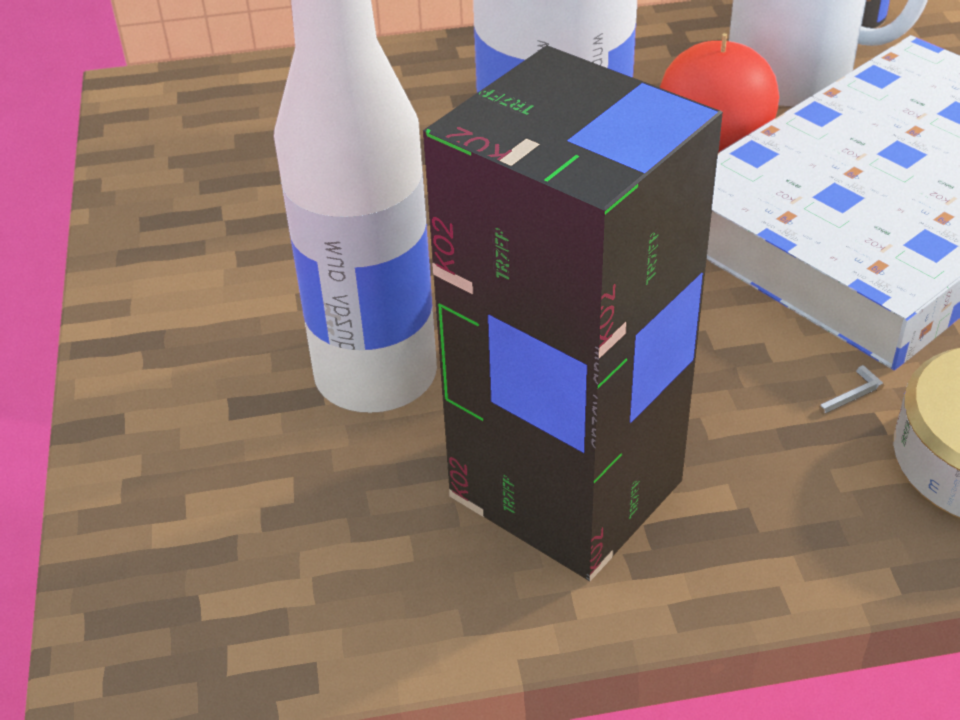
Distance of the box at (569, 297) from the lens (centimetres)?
~44.7 centimeters
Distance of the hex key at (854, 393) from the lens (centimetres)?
~61.1 centimeters
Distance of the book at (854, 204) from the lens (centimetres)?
~66.9 centimeters
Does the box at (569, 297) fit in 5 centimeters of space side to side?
no
